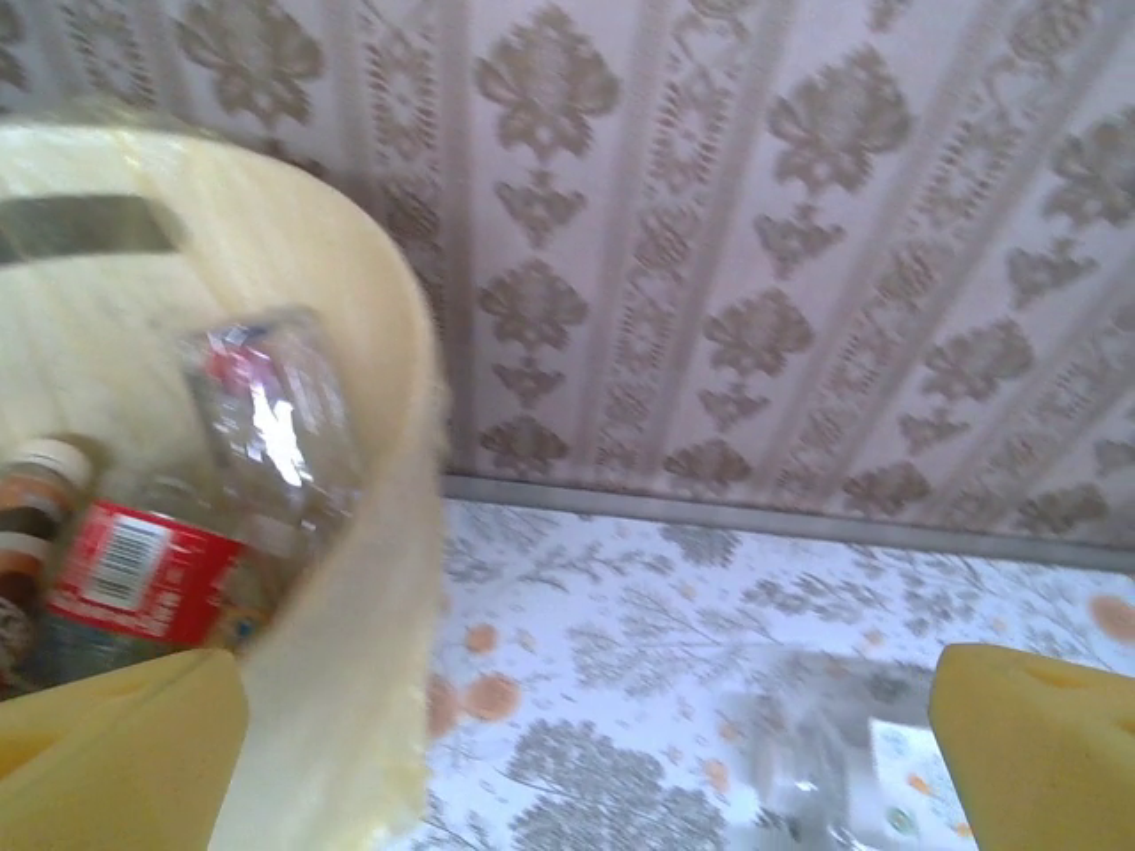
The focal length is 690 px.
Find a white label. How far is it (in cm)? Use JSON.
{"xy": [132, 554], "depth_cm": 27.2}
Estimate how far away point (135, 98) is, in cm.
34.5
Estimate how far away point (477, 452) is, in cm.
53.9
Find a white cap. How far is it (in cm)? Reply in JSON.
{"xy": [64, 460], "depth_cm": 32.6}
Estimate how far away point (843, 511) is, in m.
0.56
